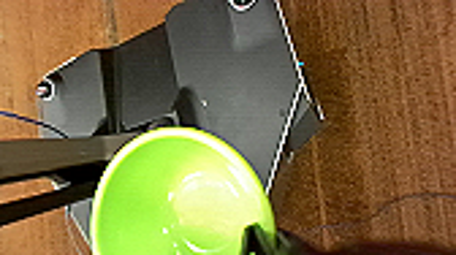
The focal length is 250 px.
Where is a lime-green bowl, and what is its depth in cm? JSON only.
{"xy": [180, 204], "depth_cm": 18.1}
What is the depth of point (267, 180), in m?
0.391
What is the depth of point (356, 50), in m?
0.636
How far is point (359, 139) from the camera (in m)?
0.638
